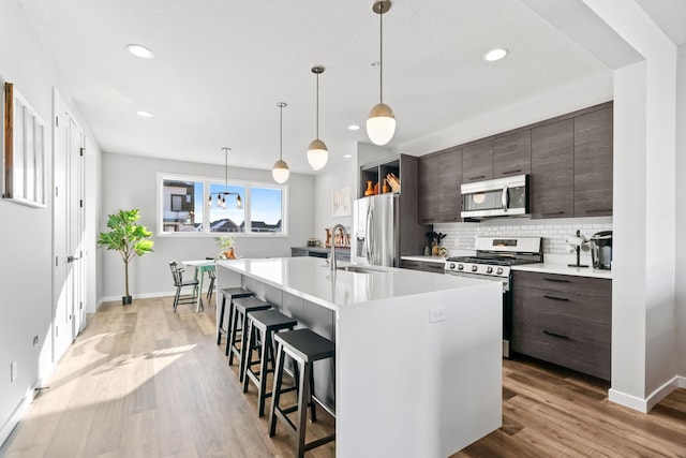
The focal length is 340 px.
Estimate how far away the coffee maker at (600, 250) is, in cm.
297.5
